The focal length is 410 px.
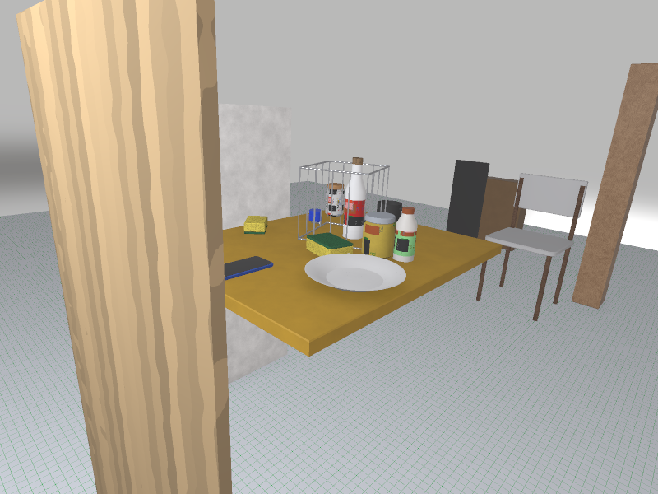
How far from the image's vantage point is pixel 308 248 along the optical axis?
1.075 metres

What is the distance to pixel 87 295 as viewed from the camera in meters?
0.821

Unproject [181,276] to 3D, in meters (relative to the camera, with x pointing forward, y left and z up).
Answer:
(0.515, 0.186, -0.037)

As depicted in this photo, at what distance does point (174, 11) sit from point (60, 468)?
1574mm

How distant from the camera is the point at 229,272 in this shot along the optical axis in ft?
2.914

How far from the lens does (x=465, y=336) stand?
2348mm

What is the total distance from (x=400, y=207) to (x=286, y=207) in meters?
0.664

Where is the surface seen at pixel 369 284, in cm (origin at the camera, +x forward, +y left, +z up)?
(86.9, -8.7, -8.0)

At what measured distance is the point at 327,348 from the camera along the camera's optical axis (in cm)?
215.8

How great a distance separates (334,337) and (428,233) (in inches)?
27.62

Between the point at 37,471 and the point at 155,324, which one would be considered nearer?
the point at 155,324

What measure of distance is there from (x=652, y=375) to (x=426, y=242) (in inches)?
68.04

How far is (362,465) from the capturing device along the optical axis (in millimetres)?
1446

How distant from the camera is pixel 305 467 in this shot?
1429 millimetres

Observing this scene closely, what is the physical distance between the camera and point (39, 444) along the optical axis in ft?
4.827

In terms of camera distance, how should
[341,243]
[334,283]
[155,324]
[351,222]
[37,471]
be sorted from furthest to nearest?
[37,471], [351,222], [341,243], [334,283], [155,324]

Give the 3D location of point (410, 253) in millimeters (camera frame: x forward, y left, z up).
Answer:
(1022, -205, -15)

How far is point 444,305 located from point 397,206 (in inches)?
63.14

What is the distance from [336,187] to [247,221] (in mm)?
369

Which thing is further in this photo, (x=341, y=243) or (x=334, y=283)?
(x=341, y=243)

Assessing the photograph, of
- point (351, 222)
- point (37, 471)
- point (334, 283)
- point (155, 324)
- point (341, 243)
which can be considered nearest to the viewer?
point (155, 324)

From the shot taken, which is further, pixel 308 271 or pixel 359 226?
pixel 359 226

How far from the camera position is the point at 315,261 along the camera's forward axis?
940mm
